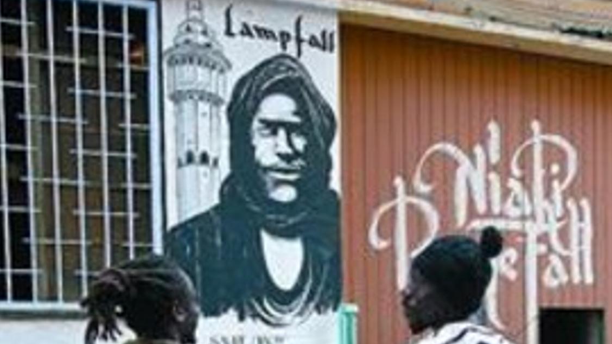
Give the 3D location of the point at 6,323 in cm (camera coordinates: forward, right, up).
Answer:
(689, -143, -72)

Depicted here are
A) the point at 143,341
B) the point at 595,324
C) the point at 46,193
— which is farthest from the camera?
the point at 595,324

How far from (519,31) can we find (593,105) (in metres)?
1.24

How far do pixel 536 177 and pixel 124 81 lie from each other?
3346mm

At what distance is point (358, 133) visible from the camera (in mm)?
8665

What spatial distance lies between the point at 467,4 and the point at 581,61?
1.36 m

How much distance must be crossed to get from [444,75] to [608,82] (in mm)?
1602

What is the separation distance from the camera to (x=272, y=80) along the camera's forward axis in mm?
8093

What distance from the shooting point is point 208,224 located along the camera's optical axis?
7725 mm

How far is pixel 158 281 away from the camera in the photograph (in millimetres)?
3221

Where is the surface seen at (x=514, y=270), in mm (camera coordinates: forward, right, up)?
(9428, 1359, -641)

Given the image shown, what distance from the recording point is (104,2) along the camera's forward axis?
7320mm

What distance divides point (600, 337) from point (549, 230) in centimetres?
104

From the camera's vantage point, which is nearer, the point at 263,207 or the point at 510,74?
the point at 263,207

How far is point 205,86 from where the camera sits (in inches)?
305

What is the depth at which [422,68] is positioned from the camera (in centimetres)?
902

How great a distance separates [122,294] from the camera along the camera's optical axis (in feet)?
10.6

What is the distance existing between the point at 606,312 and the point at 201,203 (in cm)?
358

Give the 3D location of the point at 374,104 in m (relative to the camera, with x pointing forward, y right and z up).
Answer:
(8.75, 0.41, 0.41)

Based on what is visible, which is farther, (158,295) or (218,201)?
(218,201)

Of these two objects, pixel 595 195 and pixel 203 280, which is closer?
pixel 203 280

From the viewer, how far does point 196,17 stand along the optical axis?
770 cm

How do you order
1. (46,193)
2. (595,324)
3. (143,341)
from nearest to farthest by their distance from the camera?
(143,341) → (46,193) → (595,324)
